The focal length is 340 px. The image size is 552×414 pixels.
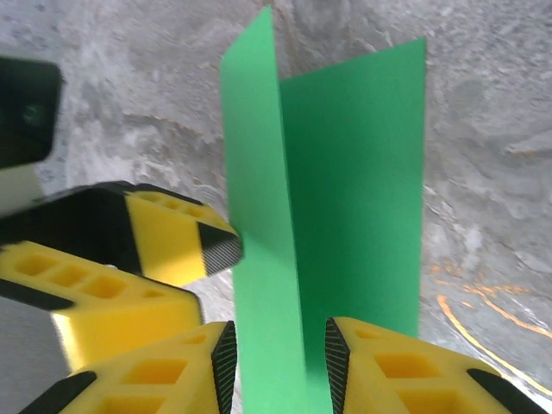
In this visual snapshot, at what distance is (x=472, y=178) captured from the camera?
0.122 m

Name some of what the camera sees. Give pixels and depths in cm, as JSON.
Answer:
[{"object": "sheet", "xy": [345, 172], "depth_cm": 16.0}]

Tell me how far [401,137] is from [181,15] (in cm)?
21.2

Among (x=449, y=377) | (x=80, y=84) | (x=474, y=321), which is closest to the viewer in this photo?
(x=449, y=377)

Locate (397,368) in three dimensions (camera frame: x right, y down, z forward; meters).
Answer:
(0.026, 0.035, 0.072)

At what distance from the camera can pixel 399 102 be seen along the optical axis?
0.139 m

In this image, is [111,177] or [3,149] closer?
[3,149]

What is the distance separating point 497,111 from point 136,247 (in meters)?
0.164

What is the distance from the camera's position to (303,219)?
18.2 cm

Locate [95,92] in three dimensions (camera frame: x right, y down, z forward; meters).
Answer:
(-0.233, -0.147, 0.428)

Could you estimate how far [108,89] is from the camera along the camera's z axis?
1.287ft

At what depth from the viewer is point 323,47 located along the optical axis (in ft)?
0.541

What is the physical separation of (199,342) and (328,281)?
0.106 metres

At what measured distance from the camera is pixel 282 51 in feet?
0.607

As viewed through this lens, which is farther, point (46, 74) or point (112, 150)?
point (112, 150)

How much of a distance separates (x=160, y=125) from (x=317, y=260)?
202 mm

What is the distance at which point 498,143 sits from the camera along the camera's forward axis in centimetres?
11.5

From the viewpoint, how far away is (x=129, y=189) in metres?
0.172
